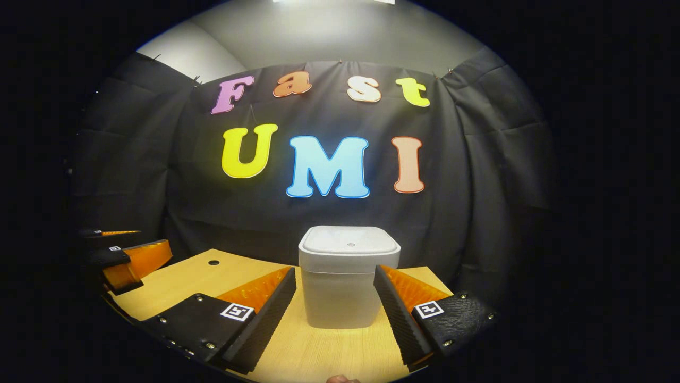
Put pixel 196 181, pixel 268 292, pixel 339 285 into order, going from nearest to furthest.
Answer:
pixel 268 292 < pixel 339 285 < pixel 196 181

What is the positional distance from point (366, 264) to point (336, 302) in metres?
0.118

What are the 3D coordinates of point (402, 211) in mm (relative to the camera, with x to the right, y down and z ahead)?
(301, 85, 731)

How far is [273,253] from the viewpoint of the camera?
705 millimetres

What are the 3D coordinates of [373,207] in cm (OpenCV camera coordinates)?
(15.9, 6.0, 72.3)

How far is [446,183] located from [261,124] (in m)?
0.976

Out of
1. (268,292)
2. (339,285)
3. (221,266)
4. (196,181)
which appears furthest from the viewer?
(196,181)

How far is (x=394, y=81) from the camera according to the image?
0.749 m

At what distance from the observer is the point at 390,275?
125mm

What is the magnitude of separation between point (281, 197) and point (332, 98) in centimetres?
60.7

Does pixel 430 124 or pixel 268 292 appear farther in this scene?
pixel 430 124

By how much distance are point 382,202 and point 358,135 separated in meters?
0.358

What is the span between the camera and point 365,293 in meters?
0.271

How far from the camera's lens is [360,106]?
73.2 centimetres

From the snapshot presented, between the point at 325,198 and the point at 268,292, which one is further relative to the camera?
the point at 325,198

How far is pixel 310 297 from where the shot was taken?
10.83 inches

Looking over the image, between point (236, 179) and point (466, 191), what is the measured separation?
115.0cm

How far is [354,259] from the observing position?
0.862 feet

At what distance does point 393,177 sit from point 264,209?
0.600 m

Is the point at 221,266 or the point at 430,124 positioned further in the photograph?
the point at 430,124

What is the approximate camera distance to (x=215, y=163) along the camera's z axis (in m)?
0.677

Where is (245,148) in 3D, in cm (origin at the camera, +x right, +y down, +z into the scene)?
(-43.9, -25.8, 70.1)

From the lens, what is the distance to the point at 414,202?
2.413 ft
